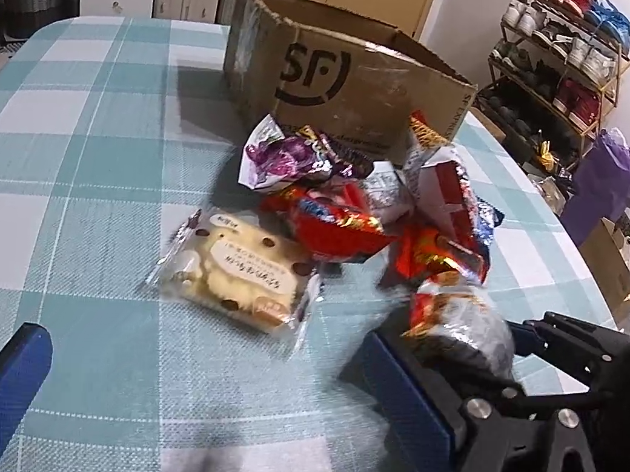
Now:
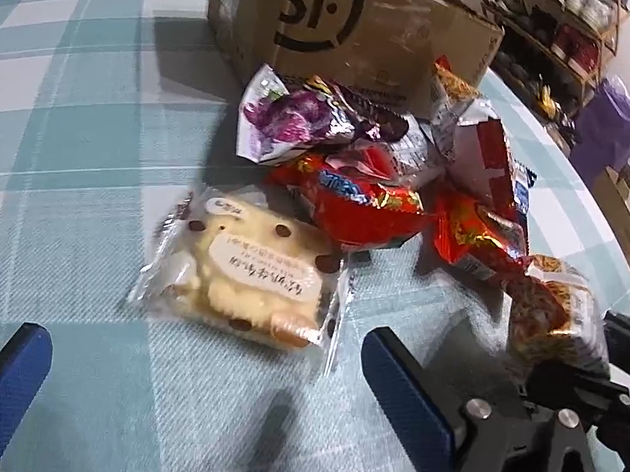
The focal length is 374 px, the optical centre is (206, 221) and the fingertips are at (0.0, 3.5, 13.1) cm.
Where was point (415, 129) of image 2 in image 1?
[390, 173]
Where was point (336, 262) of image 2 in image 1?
[309, 268]
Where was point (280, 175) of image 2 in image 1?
[272, 203]
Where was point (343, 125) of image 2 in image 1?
[323, 164]
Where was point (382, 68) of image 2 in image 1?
[365, 121]
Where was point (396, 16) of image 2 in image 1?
[378, 77]
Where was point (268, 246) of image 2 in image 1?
[256, 252]
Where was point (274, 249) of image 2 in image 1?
[260, 254]
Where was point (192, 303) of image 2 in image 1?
[196, 289]
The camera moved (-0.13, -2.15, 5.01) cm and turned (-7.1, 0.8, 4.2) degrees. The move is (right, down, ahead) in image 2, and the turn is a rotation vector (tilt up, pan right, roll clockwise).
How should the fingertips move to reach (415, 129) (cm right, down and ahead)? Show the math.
Same point in image 1: (390, 173)
Lens distortion: too large to triangulate
Depth ~ 22.1 cm
Right of the camera ~ 14.3 cm
Down from the camera ~ -6.2 cm
Offset = (right, down, depth) - fingertips = (14.3, -6.2, 22.1) - (0.0, 3.5, 13.1) = (14.3, -9.7, 9.0) cm
Between the fingers? no
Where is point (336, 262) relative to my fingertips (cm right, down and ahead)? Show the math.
Same point in image 1: (309, 268)
Lens distortion: small
Corrected for the turn = (309, 268) rotated by (7.1, -0.8, -4.2) degrees = (304, 214)
Disparity in y = 214 - 262 = -48 px
Pixels from centre = 214 - 221 = -7 px
Depth = (focal length * move down - pixels from centre * move ahead) / disparity = (374 * (-2.15) - (-7) * 5.01) / (-48) = (-804.1 - (-35.07)) / (-48) = -769.03 / (-48) = 16.0 cm
Right of the camera ~ 5.8 cm
Down from the camera ~ 1.9 cm
Offset = (right, down, depth) - fingertips = (5.8, 1.9, 16.0) - (0.0, 3.5, 13.1) = (5.8, -1.6, 2.9) cm
Between the fingers? no
